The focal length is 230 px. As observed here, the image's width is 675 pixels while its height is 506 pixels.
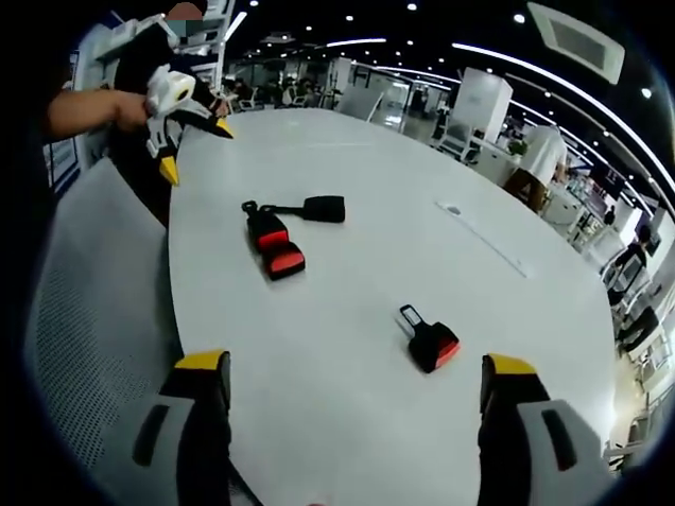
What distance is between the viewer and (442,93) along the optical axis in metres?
3.852

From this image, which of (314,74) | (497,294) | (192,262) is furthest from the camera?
(314,74)

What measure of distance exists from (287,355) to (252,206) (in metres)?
0.293

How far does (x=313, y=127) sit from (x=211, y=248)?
0.905 meters

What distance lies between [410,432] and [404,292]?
188mm

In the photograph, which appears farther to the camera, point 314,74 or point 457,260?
point 314,74

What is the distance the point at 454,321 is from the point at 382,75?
600.4cm

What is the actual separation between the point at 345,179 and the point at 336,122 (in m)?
0.857

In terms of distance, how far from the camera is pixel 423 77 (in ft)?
13.071

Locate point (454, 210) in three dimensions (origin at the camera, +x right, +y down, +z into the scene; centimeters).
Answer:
(30.4, -11.2, 52.1)

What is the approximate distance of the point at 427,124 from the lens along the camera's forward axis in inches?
165.05

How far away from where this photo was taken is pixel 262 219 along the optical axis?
13.28 inches

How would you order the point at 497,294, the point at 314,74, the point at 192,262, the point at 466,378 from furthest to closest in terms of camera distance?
1. the point at 314,74
2. the point at 497,294
3. the point at 192,262
4. the point at 466,378

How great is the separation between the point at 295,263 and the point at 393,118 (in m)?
5.510

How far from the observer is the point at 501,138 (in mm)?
3282

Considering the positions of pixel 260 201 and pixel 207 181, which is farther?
pixel 207 181

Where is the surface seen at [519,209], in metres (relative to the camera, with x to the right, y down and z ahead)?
(0.735, -0.183, 0.678)

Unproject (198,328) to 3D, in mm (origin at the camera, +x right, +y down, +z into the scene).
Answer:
(-165, 88, 218)

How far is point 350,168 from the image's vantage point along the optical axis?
0.607 metres

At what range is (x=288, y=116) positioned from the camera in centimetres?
120.9

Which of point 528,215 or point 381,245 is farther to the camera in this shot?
point 528,215

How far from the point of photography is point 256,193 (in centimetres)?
44.4

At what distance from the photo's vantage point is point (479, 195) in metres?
0.657
